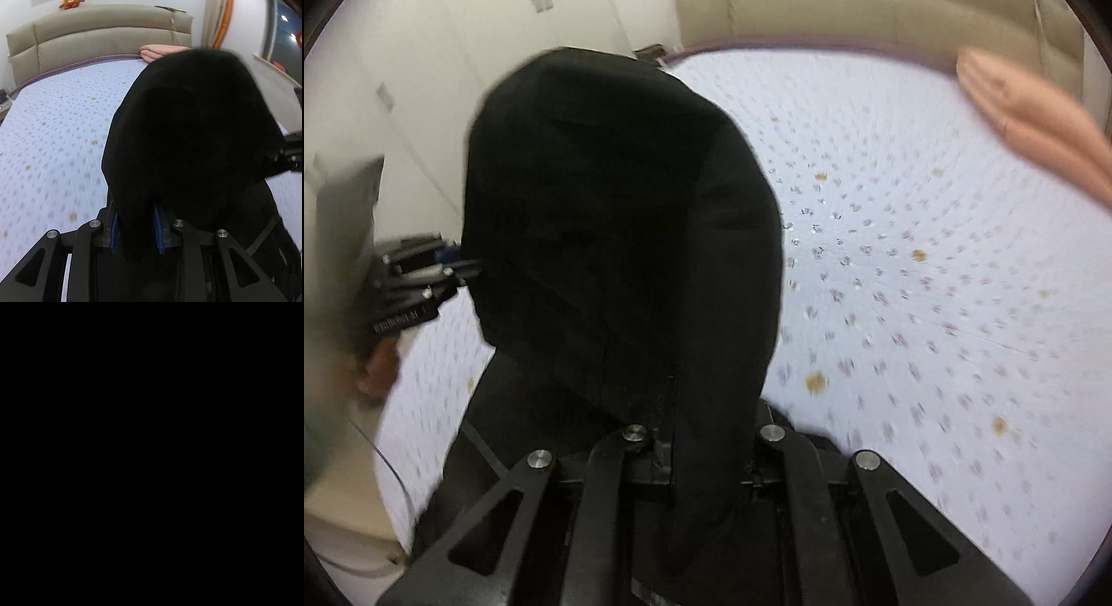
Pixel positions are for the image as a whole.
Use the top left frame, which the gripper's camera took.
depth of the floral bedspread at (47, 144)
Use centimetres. 38.3 cm.
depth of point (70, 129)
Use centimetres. 43.9 cm.
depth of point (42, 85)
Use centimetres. 72.7 cm.
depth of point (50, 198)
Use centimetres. 27.1 cm.
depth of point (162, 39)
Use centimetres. 113.8 cm.
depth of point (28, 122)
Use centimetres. 45.1 cm.
